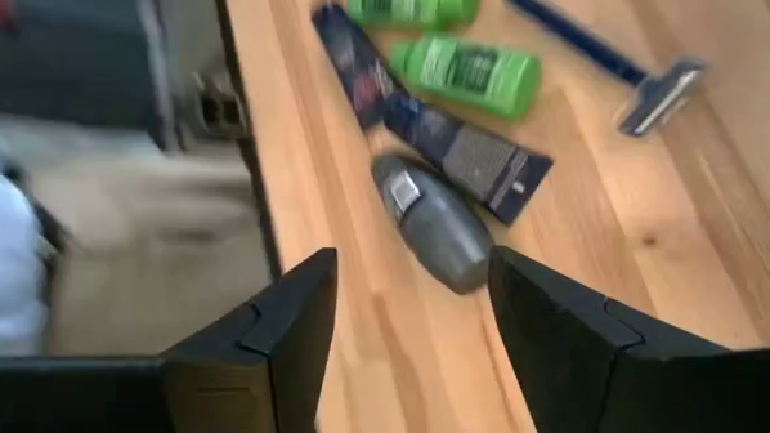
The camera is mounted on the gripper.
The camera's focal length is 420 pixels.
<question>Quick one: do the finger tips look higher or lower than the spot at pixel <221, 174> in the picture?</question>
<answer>Lower</answer>
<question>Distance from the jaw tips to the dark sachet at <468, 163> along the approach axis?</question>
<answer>14.2 cm</answer>
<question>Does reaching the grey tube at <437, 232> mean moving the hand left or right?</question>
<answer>Right</answer>
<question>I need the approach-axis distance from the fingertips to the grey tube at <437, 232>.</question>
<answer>11.8 cm</answer>
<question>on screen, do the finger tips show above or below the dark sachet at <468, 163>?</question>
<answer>Below</answer>
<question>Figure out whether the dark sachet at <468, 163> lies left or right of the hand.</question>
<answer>Right</answer>
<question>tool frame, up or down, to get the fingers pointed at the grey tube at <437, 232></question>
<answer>Down</answer>
